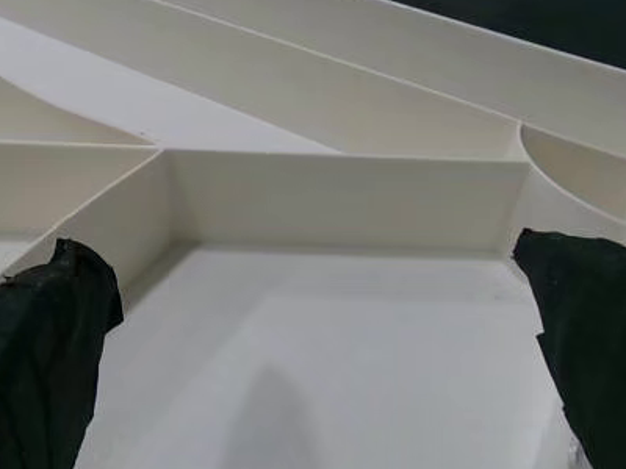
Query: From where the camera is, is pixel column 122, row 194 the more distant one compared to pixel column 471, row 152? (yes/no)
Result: no
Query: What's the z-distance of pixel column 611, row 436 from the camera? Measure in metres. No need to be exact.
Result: Its depth is about 0.08 m.
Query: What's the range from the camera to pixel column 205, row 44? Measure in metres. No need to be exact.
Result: Pixel column 205, row 44 sits about 0.26 m away.
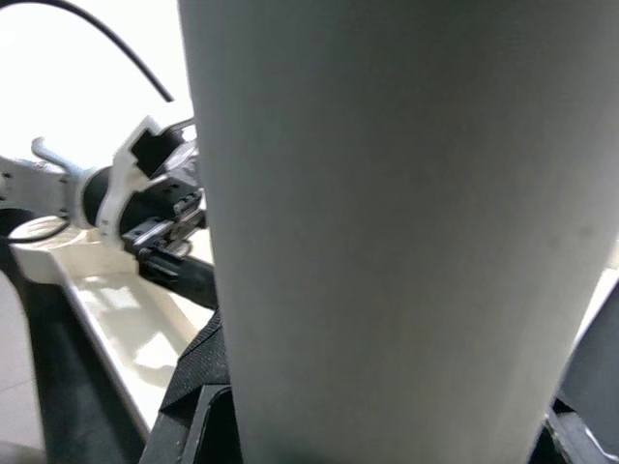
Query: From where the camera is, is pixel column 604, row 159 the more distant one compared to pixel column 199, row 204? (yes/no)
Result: no
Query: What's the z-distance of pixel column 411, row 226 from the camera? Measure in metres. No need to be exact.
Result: Its depth is about 0.04 m.
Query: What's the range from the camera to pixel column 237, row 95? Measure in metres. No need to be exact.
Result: Pixel column 237, row 95 sits about 0.04 m away.
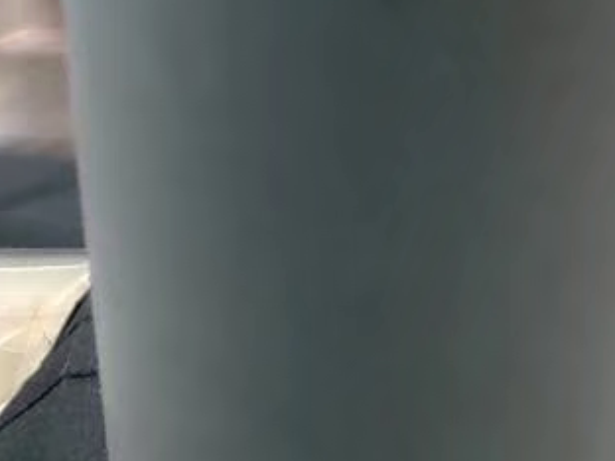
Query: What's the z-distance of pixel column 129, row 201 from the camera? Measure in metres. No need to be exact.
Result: Its depth is about 0.05 m.
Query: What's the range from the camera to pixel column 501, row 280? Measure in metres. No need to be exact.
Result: Pixel column 501, row 280 sits about 0.05 m away.
